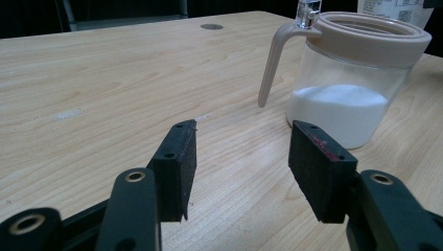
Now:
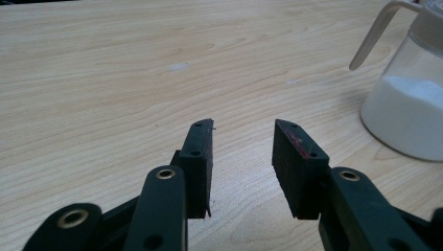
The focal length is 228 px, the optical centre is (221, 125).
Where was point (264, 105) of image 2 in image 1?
hidden
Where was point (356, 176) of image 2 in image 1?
on the gripper
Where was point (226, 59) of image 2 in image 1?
[130, 98]
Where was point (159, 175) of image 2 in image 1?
on the gripper
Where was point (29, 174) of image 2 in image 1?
out of view
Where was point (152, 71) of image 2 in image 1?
[29, 124]
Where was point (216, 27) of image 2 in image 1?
[127, 63]
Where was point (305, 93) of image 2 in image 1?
[215, 128]
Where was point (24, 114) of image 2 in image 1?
out of view
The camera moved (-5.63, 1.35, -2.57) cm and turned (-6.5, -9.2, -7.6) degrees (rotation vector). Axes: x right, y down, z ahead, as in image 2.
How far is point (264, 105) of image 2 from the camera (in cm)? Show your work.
Match in image 1: hidden, so can't triangulate
Depth ~ 21.3 cm
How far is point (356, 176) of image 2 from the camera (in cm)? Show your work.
Match in image 1: it moves with the camera, so can't triangulate
Depth ~ 6.8 cm
